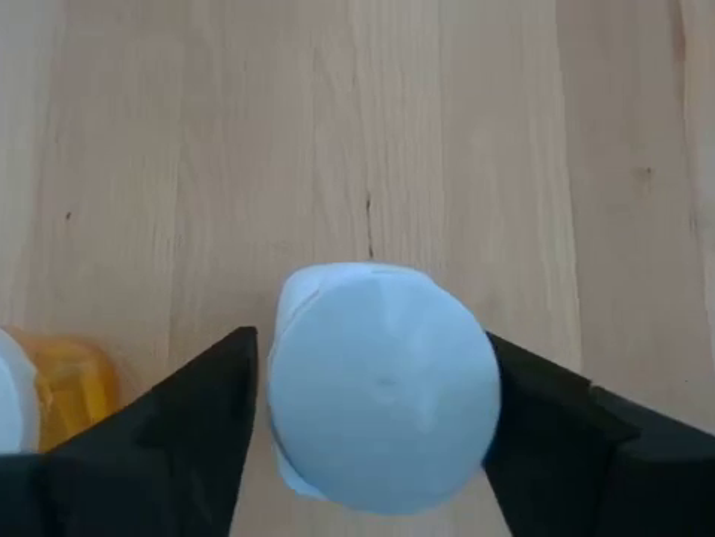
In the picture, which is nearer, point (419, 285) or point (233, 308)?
point (419, 285)

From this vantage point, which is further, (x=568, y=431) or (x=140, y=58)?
(x=140, y=58)

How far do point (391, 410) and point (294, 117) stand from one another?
0.125 m

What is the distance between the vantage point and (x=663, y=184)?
186 mm

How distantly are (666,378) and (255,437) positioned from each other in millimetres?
142

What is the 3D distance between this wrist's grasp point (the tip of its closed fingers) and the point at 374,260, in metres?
0.061

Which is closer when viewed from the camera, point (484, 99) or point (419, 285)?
point (419, 285)

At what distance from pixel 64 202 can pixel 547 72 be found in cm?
18.2

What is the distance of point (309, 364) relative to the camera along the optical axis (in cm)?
7.7

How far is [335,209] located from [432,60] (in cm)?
6.9

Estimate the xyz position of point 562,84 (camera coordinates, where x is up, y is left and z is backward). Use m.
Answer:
(0.070, -0.077, -0.187)

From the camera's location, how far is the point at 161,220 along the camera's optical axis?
6.28 inches

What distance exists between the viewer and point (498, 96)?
0.183 m

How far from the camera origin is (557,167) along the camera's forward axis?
7.15 inches

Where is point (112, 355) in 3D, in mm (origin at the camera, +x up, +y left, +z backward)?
(-29, 80, -151)

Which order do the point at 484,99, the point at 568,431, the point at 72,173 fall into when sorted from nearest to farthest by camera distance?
the point at 568,431, the point at 72,173, the point at 484,99

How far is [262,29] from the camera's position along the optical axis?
17.5cm

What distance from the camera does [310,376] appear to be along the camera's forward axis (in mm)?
77

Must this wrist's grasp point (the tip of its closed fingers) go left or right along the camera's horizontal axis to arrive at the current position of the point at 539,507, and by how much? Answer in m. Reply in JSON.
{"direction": "right", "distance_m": 0.027}

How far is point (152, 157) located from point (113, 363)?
0.234ft

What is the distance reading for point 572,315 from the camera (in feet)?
0.569

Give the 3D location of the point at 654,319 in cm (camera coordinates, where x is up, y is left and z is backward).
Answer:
(-1.8, -10.4, -17.7)

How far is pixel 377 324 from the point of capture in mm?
79

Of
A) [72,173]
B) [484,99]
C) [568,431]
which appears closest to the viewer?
[568,431]

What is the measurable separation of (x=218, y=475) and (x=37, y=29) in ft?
0.582

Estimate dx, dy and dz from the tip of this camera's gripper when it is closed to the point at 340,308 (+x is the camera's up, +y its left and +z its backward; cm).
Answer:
(1.1, 0.5, 3.1)

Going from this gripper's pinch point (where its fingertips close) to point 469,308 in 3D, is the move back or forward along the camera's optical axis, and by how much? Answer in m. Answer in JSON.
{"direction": "forward", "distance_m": 0.059}
